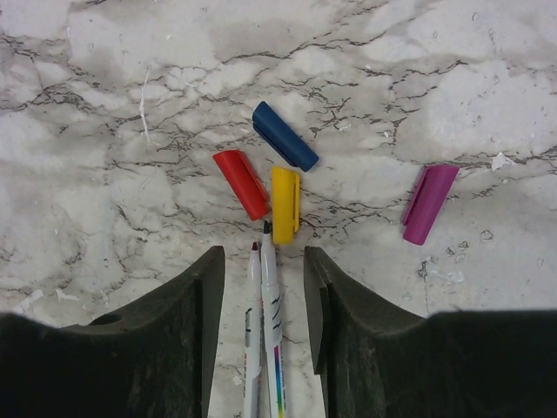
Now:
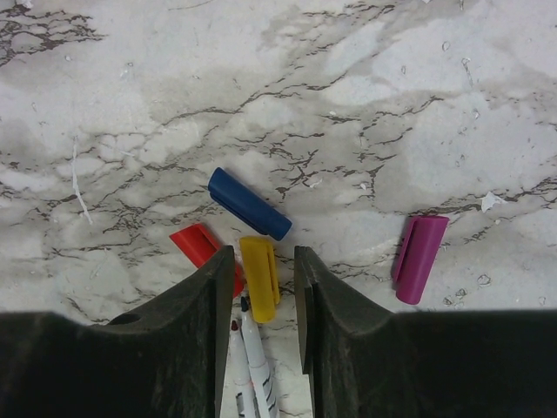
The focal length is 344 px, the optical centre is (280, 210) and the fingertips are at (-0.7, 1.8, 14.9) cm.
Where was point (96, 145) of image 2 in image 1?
[164, 75]
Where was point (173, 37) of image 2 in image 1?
out of view
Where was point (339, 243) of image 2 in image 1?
[358, 184]
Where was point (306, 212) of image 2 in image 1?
[333, 152]
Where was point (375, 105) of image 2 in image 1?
[406, 63]
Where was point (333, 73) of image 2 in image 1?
[373, 32]
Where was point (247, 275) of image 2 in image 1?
[273, 202]
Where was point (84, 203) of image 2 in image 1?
[146, 123]
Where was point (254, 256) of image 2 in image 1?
[282, 186]
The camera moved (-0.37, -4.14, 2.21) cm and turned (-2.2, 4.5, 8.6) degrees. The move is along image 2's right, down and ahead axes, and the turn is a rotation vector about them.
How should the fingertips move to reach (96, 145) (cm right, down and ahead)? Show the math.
Match in image 1: (164, 75)
Lens distortion: small
Without the rotation = (164, 75) rotated by (2.2, -4.5, -8.6) degrees = (110, 77)
Shift in y = 77 - 145 = -68 px
Pixels from centre = 77 - 210 = -133 px
Depth = (focal length * move down - pixels from centre * move ahead) / shift = (344 * (-4.14) - (-133) * 2.21) / (-68) = (-1424.16 - (-293.93)) / (-68) = -1130.23 / (-68) = 16.6 cm
Right of the camera = (x - centre x) * depth / focal length = (96 - 280) * 16.6 / 344 = -8.9 cm
Down from the camera = (y - centre y) * depth / focal length = (145 - 210) * 16.6 / 344 = -3.1 cm
From the fingertips = (right, down, depth) - fingertips = (-8.9, -3.1, 16.6) - (-0.7, 1.8, 14.9) = (-8.2, -4.9, 1.7) cm
Would closing now pinch that exact spot? no
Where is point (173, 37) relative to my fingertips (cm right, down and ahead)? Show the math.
Match in image 1: out of view, so can't triangulate
Estimated depth ≈ 14.9 cm
Right of the camera = (x - centre x) * depth / focal length = (173 - 280) * 14.9 / 344 = -4.6 cm
Down from the camera = (y - centre y) * depth / focal length = (37 - 210) * 14.9 / 344 = -7.5 cm
From the fingertips = (right, down, depth) - fingertips = (-4.6, -7.5, 14.9) - (-0.7, 1.8, 14.9) = (-3.9, -9.3, 0.0) cm
Would closing now pinch that exact spot? no
